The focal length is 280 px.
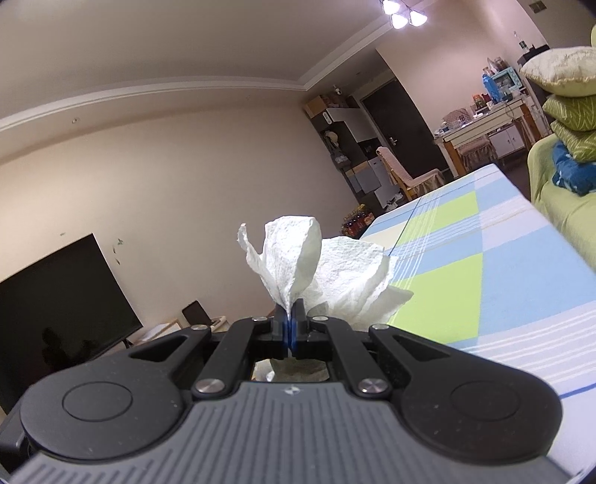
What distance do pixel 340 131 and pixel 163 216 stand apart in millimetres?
4025

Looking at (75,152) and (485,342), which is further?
(75,152)

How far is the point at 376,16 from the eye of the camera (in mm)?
3190

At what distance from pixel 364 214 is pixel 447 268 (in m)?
4.658

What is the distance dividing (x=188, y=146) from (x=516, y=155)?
14.456ft

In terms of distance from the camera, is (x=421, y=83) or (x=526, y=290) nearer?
(x=526, y=290)

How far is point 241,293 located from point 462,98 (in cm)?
427.0

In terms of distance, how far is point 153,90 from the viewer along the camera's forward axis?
7.498 ft

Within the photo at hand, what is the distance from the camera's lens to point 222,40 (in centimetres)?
258.4

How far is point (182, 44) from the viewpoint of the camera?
7.539ft

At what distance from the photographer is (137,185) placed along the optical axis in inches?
92.90

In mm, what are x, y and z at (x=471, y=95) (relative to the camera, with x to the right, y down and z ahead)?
(2746, -2289, 3230)

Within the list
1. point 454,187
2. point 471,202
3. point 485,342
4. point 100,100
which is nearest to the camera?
point 485,342

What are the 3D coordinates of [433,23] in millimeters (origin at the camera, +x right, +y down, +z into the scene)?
(2201, -3484, 2957)

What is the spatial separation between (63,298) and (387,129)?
22.055 ft

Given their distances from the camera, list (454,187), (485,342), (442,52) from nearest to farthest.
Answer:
1. (485,342)
2. (454,187)
3. (442,52)

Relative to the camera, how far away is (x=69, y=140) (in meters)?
1.908

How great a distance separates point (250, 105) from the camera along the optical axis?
394.4 centimetres

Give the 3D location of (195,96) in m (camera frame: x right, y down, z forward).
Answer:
(-1.211, -1.787, 2.903)

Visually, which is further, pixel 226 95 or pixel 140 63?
pixel 226 95

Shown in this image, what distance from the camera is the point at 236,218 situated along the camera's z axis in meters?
3.093

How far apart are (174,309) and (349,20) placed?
176.76 inches

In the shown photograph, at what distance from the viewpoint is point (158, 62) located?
2358 millimetres
